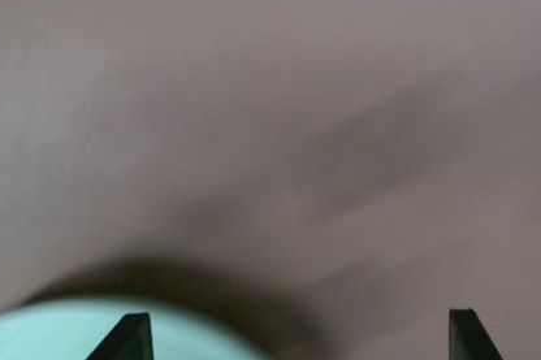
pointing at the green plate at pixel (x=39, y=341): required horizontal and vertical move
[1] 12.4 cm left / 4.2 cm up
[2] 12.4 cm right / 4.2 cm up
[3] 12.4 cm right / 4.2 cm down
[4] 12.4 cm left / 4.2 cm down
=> [4] 12.4 cm left / 4.2 cm down
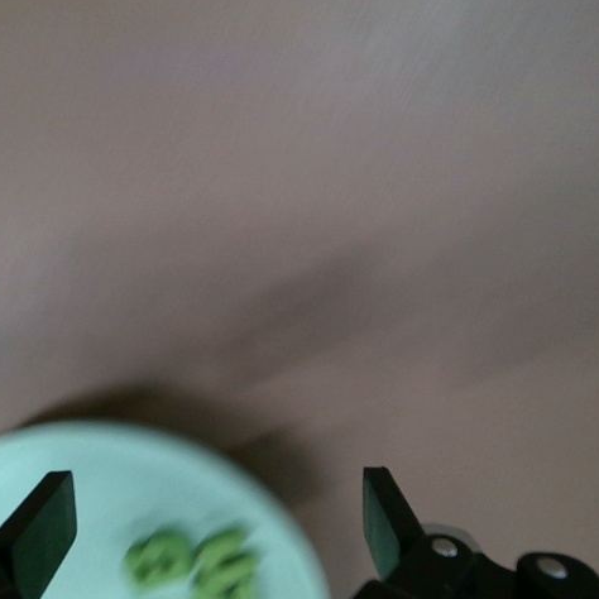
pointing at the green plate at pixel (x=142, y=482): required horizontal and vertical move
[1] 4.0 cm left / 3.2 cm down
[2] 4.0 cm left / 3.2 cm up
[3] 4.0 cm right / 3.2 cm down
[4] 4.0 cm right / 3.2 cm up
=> [1] 4.0 cm left / 3.2 cm down
